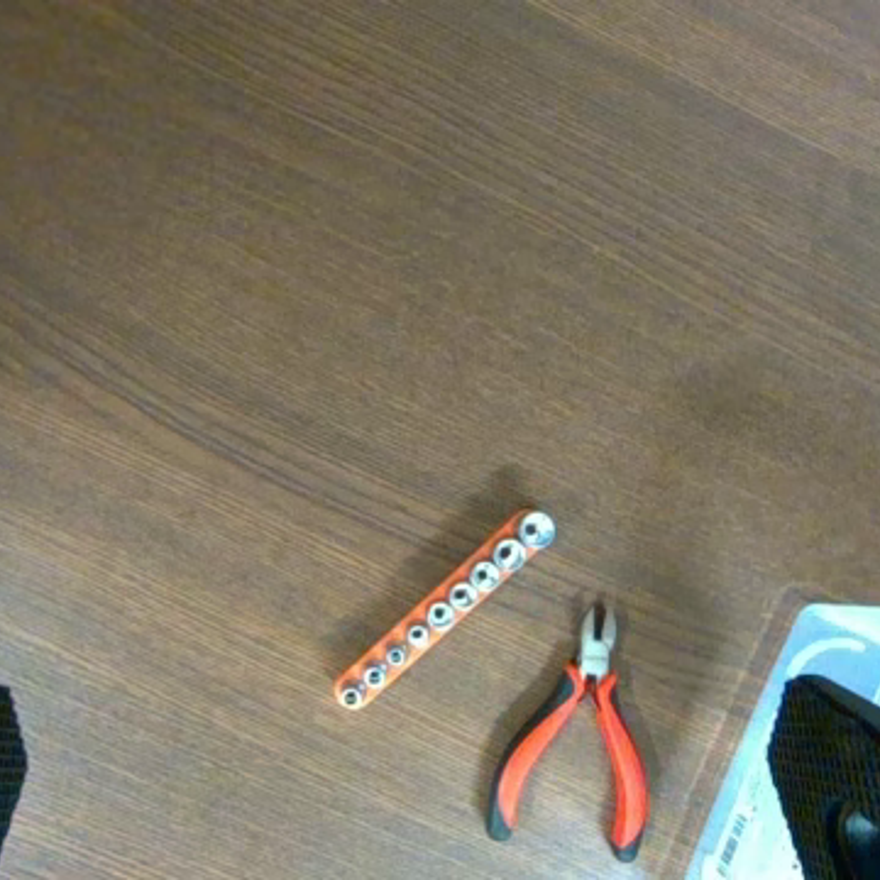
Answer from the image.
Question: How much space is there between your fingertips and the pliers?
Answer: About 28.3 centimetres

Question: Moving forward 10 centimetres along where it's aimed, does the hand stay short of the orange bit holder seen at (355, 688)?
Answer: Yes

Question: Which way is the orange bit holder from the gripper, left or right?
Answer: Left

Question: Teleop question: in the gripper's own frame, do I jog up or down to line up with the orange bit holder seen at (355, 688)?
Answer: Down

